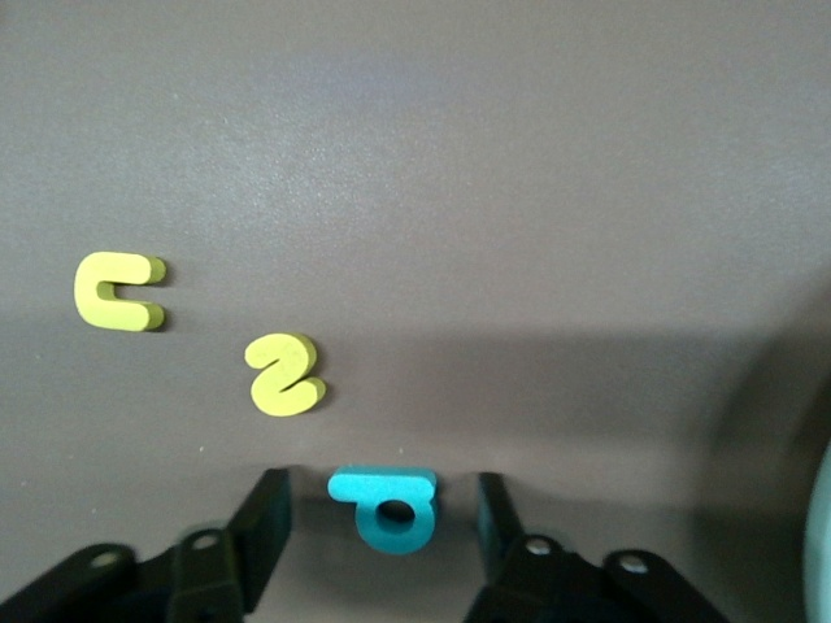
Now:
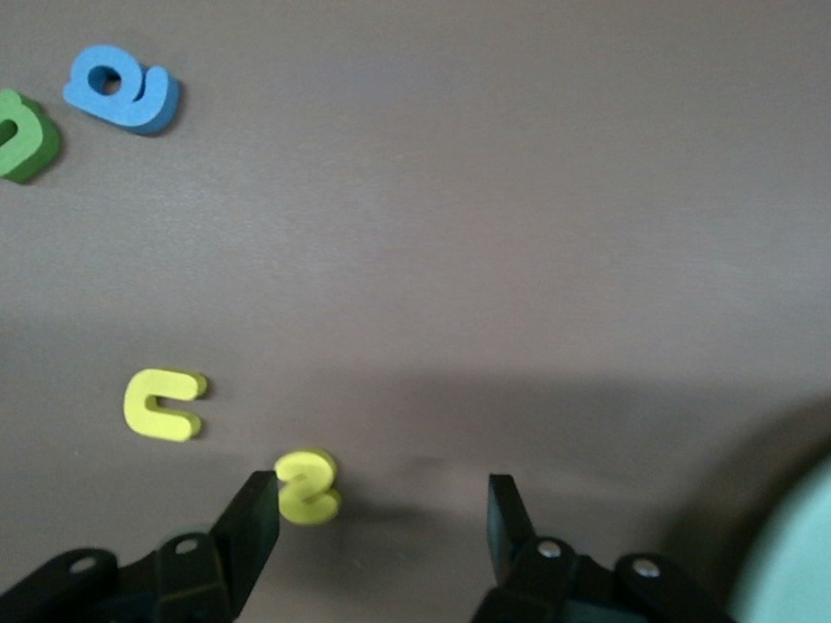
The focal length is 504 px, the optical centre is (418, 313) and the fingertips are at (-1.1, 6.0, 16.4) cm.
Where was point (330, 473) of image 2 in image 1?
[310, 358]
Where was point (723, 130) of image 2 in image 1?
out of view
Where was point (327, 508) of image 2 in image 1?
[309, 397]
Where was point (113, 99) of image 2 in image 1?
out of view
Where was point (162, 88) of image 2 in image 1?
out of view
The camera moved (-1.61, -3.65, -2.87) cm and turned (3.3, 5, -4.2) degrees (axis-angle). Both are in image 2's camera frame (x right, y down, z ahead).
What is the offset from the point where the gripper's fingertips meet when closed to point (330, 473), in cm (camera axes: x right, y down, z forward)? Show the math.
In image 1: (310, 358)
Lens distortion: small
With the camera's turn undone = (310, 358) rotated by (-3.3, -5, 4.2) degrees = (258, 379)
Parallax in y = 379 - 473 = -94 px
Pixels from centre = 379 - 313 = 66 px
Depth = (focal length × move down - pixels from centre × move ahead) / parallax = (504 × (-3.65) - 66 × (-2.87)) / (-94) = (-1839.6 - (-189.42)) / (-94) = -1650.18 / (-94) = 17.6 cm
Right of the camera = (x - centre x) × depth / focal length = (330 - 418) × 17.6 / 504 = -3.1 cm
Down from the camera = (y - centre y) × depth / focal length = (473 - 313) × 17.6 / 504 = 5.6 cm
Offset = (right, down, depth) - fingertips = (-3.1, 5.6, 17.6) - (-1.1, 6.0, 16.4) = (-2.0, -0.4, 1.2) cm
Between the fingers? maybe
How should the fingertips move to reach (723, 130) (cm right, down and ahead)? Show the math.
In image 1: out of view, so can't triangulate
Estimated depth ≈ 17.8 cm
Right of the camera ≈ 10.9 cm
Down from the camera ≈ -6.6 cm
Offset = (right, down, depth) - fingertips = (10.9, -6.6, 17.8) - (-1.1, 6.0, 16.4) = (12.0, -12.6, 1.4) cm
Between the fingers? no
